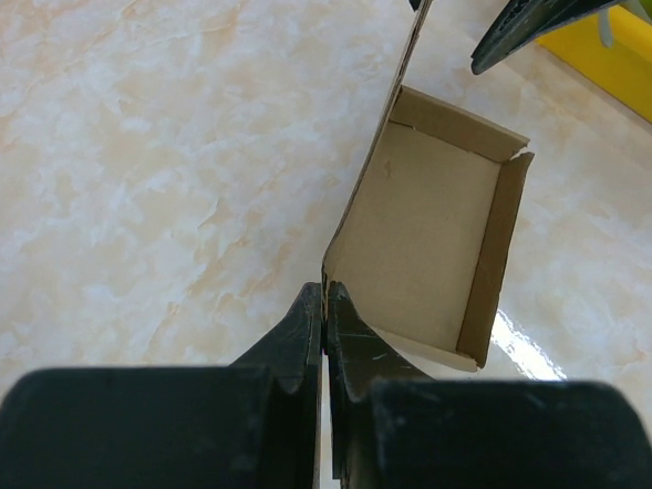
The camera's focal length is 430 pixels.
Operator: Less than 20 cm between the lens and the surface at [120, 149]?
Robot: No
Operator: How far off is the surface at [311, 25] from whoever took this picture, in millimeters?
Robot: About 360 mm from the camera.
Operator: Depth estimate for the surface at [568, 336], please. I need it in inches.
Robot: 10.2 in, roughly.
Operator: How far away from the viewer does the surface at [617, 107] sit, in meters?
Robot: 0.313 m, roughly.
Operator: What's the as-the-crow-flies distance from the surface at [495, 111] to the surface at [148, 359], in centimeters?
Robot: 29.6 cm or so.
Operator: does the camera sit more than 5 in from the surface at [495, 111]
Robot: Yes
